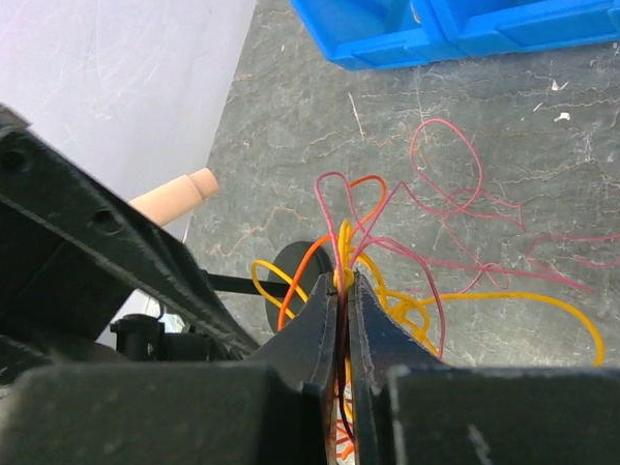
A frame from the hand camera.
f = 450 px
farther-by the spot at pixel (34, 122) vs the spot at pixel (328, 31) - 30.4 centimetres
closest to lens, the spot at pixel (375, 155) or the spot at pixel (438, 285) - the spot at pixel (438, 285)
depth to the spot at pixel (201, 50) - 80.7 centimetres
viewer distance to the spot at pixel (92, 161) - 79.2 centimetres
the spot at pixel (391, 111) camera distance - 43.8 centimetres
